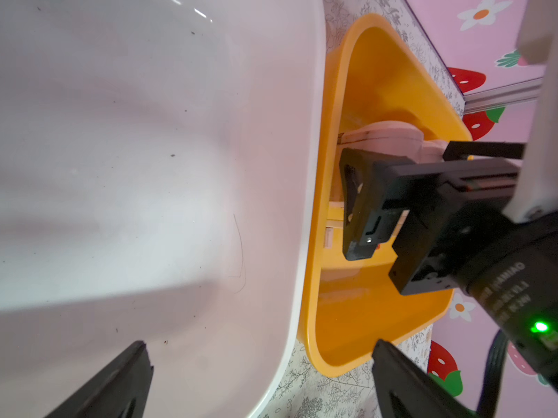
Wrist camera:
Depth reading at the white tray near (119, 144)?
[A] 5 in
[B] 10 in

[A]

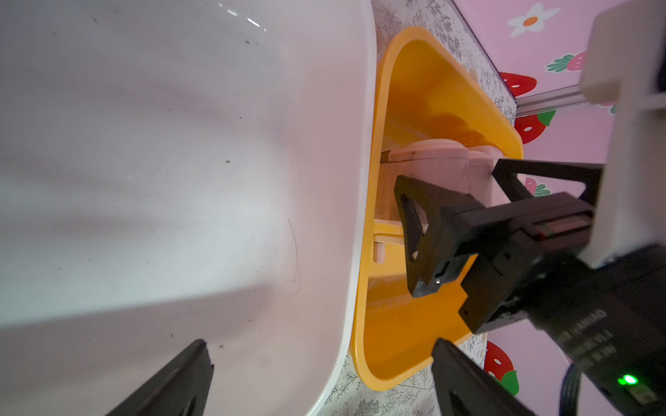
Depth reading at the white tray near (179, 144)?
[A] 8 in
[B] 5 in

[B]

